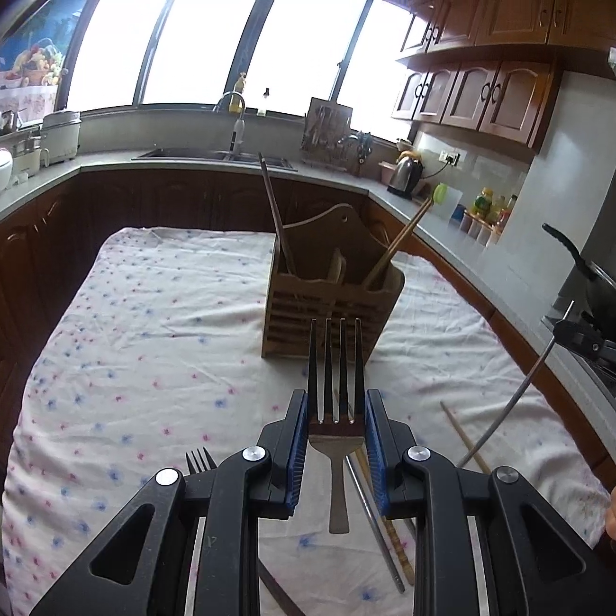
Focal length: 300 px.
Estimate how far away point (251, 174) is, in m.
1.168
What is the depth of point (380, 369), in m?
0.430
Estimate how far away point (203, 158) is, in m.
1.221
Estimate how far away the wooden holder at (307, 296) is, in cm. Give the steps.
Physical size ≈ 15.6 cm
Opposite edges: (269, 277), (402, 289)
Apparent size = √((402 − 269)² + (289 − 277)²) = 134 px
Distance from the camera = focal length × physical size / apparent size = 300 × 15.6 / 134 = 34.9 cm
